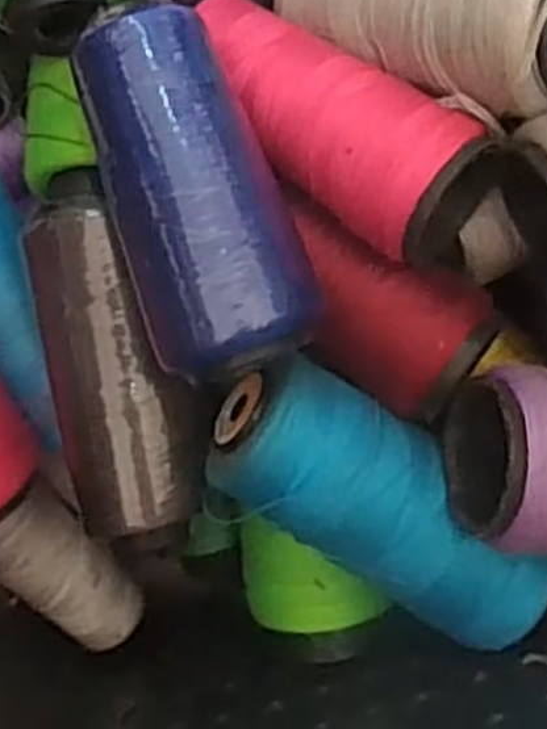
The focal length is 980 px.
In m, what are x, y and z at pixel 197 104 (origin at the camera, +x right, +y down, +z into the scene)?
(-0.022, -0.078, 0.282)

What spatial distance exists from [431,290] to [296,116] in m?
0.069

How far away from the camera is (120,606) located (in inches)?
17.45

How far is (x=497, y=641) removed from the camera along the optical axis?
329 millimetres

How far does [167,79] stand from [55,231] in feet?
0.215

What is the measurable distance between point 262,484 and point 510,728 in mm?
93

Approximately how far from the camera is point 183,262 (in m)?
0.277

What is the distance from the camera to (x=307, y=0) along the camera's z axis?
31.6 centimetres

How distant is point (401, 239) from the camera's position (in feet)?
0.933

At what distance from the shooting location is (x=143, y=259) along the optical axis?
0.934 feet

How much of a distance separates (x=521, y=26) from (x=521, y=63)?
1.0 centimetres

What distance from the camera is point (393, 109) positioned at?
0.282m

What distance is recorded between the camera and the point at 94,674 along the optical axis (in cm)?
42.2

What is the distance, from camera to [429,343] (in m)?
0.299

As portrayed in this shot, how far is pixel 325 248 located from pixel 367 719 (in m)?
0.144

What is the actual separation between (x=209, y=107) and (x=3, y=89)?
0.090m

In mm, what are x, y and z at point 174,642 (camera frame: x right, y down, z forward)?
(-43, 118, 450)

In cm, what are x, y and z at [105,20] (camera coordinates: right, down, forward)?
(-4.9, -10.1, 27.4)
